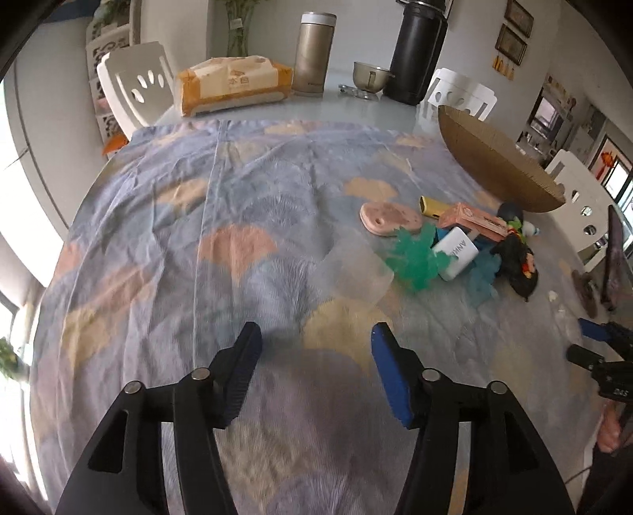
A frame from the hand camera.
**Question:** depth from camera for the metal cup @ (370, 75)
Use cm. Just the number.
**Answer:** 48.5

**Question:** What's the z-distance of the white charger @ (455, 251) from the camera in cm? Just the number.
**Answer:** 15.3

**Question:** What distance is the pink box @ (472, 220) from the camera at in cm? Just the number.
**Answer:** 16.4

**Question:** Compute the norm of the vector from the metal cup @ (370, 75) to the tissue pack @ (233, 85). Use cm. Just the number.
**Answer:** 39.6

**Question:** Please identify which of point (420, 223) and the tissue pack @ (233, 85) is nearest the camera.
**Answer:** point (420, 223)

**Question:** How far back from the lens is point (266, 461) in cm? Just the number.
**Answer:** 8.6

